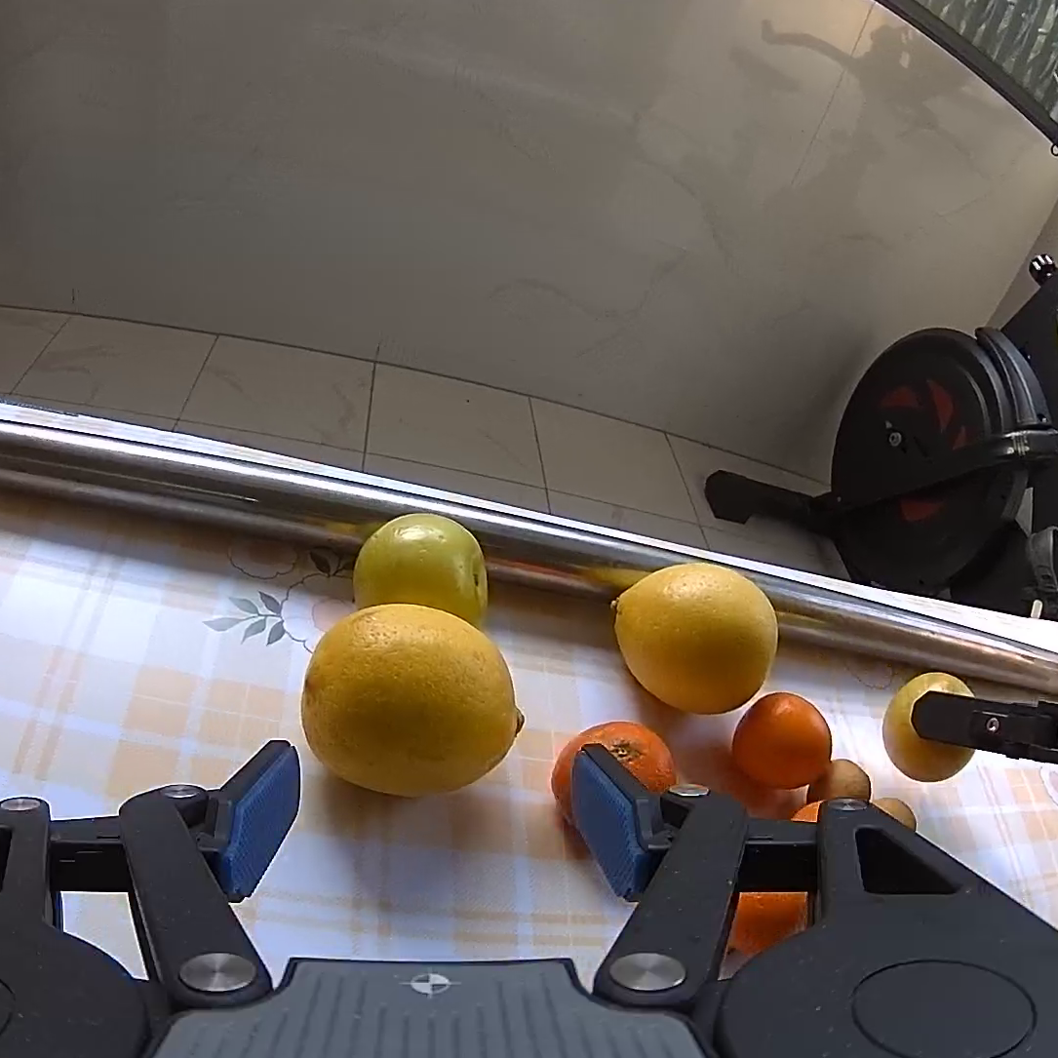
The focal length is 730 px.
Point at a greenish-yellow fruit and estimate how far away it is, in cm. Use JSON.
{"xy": [421, 557], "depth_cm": 23.2}
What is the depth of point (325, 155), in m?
1.01
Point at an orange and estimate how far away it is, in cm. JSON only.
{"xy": [784, 737], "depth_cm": 24.0}
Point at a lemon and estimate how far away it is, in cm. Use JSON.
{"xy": [410, 702], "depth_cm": 18.6}
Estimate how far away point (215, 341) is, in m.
1.23
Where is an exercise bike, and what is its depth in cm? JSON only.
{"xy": [952, 464], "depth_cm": 92.8}
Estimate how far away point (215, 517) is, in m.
0.26
